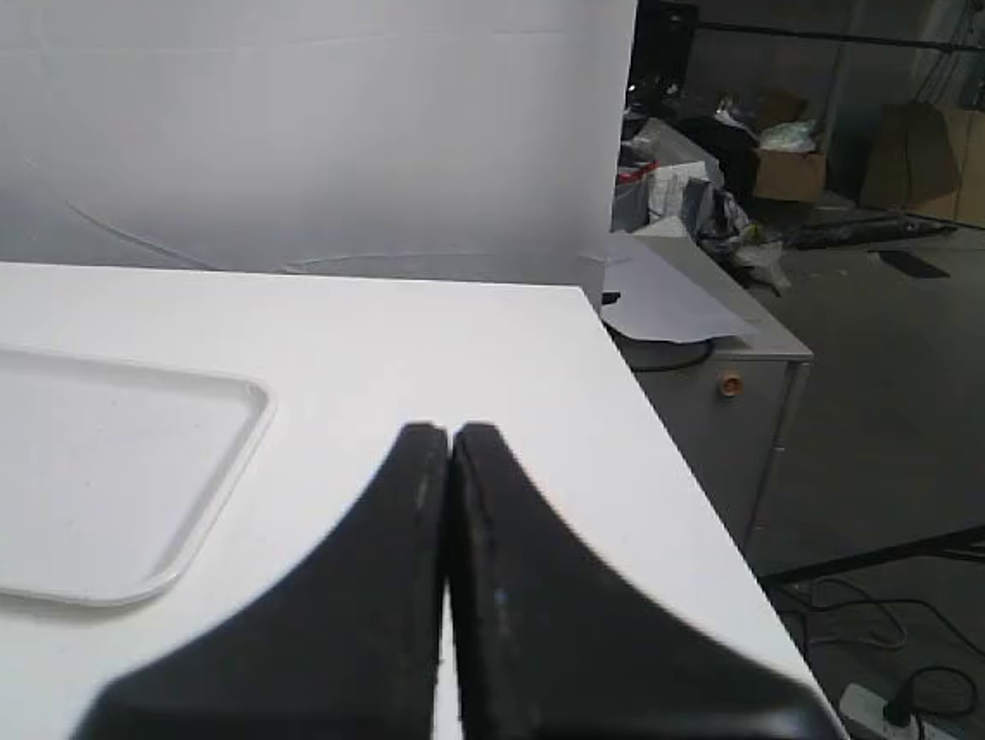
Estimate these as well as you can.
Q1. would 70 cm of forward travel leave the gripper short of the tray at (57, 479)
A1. no

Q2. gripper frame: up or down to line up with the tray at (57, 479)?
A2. Move down.

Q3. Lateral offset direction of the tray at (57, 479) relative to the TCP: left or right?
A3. Confirmed: left.

